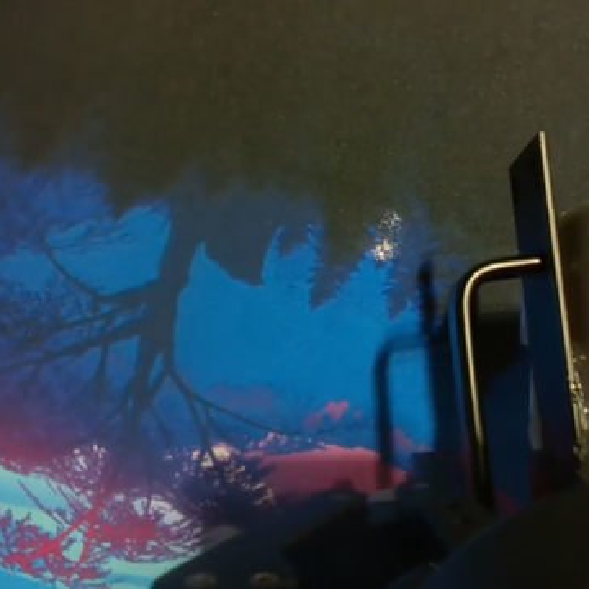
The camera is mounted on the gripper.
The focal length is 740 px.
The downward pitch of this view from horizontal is 87 degrees.
